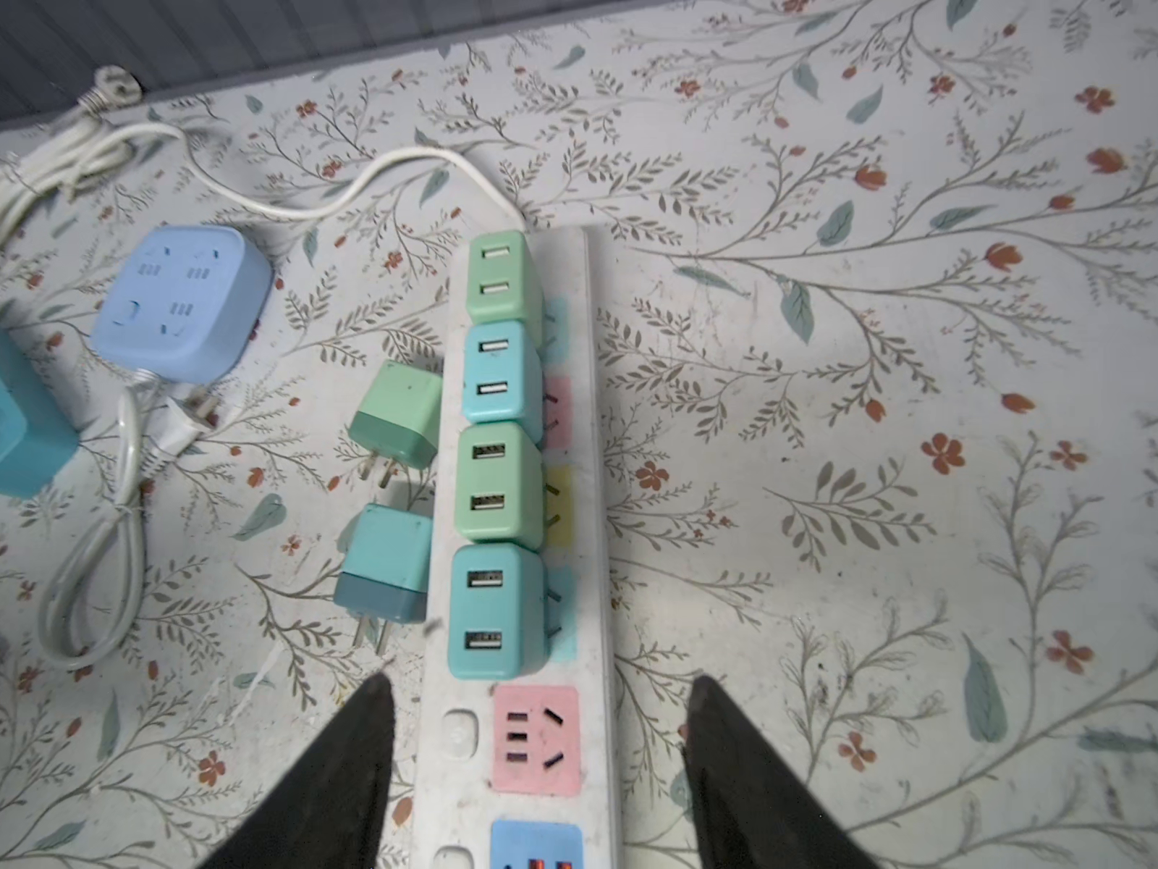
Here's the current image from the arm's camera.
### Up or down in the image: which way must the white plastic power strip move to reach the green adapter at pixel (x=500, y=499)?
Up.

### Is the green adapter at pixel (x=500, y=499) over 2 in across? Reply YES or NO.
NO.

### Could you work out how the green adapter at pixel (x=500, y=499) must move to reach the teal adapter at pixel (x=495, y=571), in terms of the camera's left/right, up/down and forward/back?
0.0 in to the left, 0.8 in down, 0.4 in back.

